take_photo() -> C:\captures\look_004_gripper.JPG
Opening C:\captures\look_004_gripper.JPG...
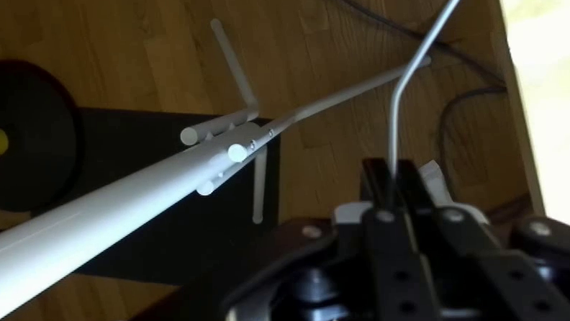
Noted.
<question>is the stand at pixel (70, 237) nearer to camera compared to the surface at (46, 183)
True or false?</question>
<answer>True.</answer>
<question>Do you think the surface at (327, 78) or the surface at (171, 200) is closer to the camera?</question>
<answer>That's the surface at (171, 200).</answer>
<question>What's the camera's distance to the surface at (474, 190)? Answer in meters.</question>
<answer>Depth: 1.04 m.</answer>
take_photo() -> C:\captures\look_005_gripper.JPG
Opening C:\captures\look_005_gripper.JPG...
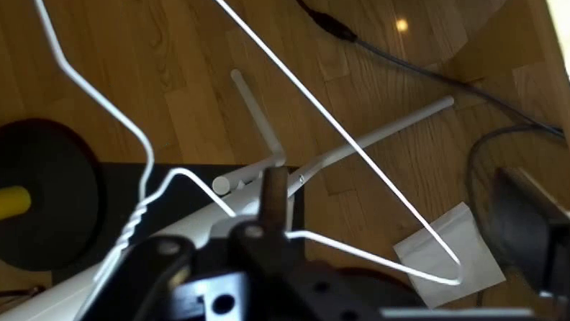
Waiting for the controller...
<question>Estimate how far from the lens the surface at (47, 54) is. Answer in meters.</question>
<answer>Close to 1.18 m.</answer>
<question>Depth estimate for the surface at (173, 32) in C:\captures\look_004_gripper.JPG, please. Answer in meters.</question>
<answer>The camera is 1.09 m from the surface at (173, 32) in C:\captures\look_004_gripper.JPG.</answer>
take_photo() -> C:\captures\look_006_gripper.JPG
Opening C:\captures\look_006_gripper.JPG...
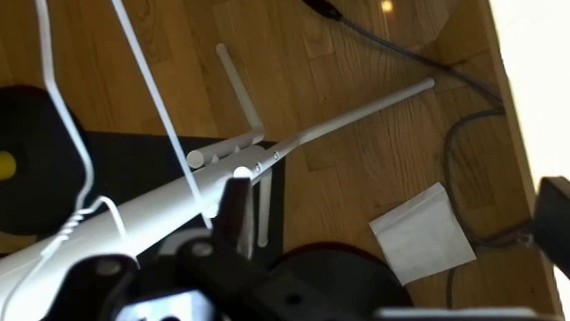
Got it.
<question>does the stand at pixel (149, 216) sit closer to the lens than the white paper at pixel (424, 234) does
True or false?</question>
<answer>True.</answer>
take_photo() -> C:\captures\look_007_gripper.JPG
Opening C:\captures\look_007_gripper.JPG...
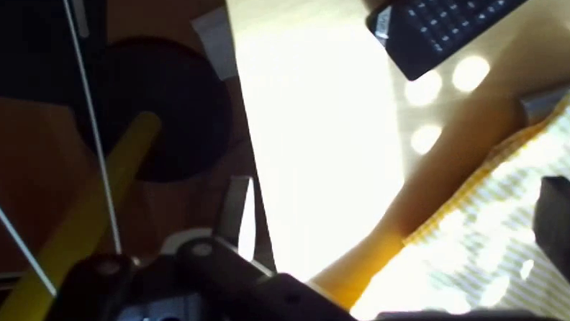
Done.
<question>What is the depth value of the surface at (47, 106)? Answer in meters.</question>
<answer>It's 1.26 m away.</answer>
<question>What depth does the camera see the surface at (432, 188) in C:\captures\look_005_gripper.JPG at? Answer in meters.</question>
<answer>1.03 m from the camera.</answer>
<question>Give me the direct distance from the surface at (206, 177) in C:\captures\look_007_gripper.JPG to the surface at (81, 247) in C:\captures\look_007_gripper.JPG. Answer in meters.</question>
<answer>0.57 m</answer>
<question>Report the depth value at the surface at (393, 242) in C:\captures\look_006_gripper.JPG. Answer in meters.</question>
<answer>It's about 1.08 m away.</answer>
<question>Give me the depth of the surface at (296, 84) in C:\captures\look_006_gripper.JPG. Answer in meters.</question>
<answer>Around 1.06 m.</answer>
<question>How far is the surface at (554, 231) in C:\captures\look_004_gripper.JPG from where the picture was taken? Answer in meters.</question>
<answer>It's about 0.12 m away.</answer>
